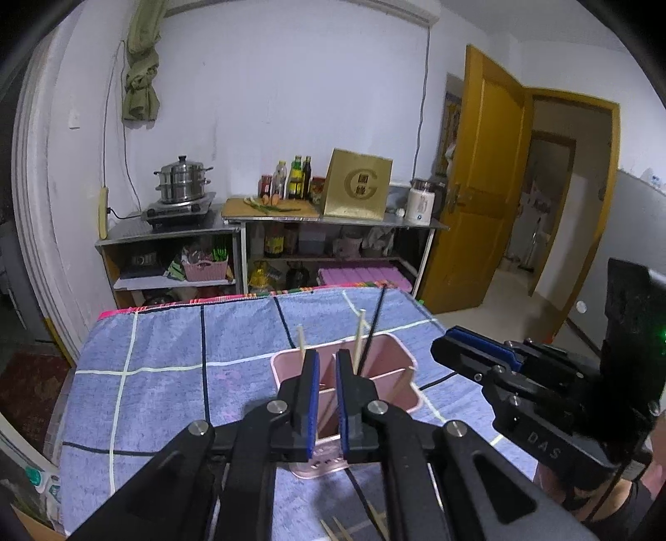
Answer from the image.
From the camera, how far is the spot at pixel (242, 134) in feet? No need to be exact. Approximately 4 feet.
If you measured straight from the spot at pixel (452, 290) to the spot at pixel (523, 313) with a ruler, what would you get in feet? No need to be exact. Approximately 4 feet.
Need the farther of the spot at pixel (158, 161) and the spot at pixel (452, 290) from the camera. The spot at pixel (452, 290).
